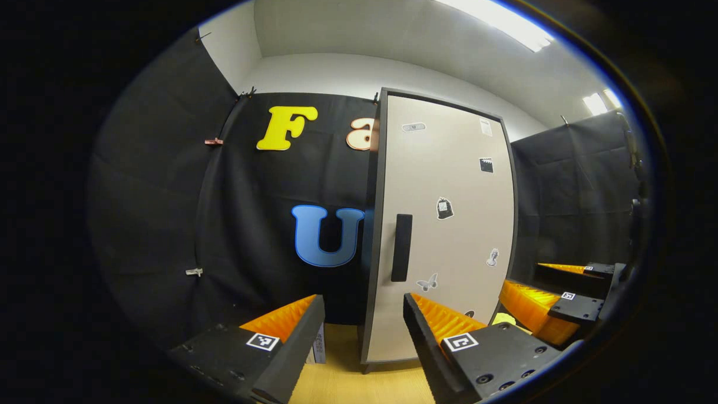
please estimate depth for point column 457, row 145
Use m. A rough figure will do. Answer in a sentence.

The depth is 0.39m.

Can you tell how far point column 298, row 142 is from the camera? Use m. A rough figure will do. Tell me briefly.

About 0.87m.

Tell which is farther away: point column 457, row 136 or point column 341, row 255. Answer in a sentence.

I think point column 341, row 255.

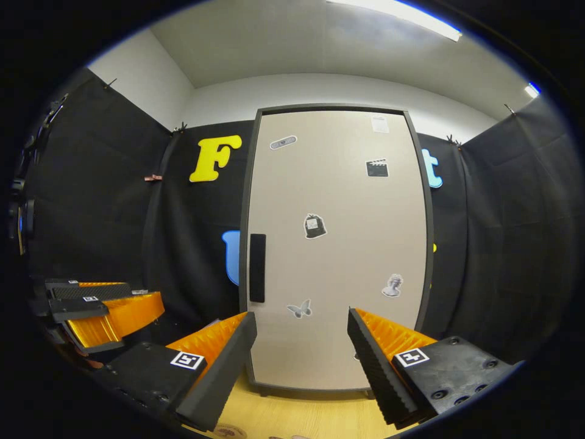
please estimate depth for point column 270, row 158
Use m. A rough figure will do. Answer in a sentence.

The depth is 0.42m.

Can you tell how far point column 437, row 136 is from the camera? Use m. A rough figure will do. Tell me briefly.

About 1.00m.

